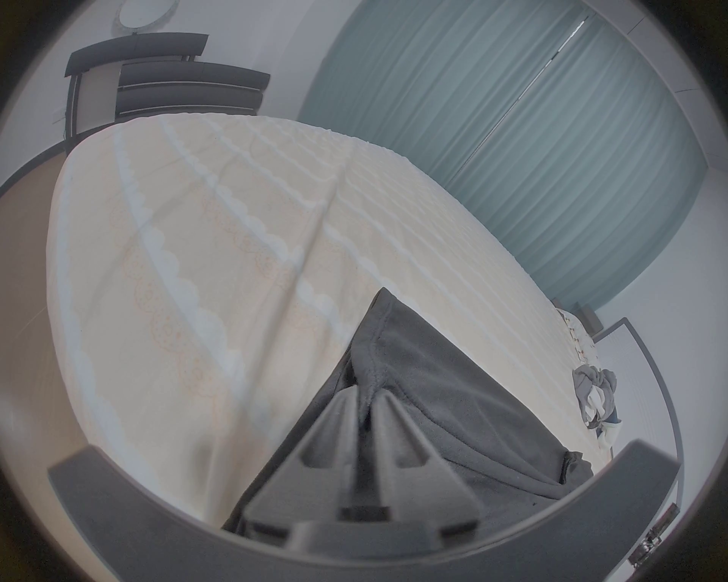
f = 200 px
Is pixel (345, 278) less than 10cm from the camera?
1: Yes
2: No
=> 2
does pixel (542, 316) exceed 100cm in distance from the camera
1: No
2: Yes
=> 1
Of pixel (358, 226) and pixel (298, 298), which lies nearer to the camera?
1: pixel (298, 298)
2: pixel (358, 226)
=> 1
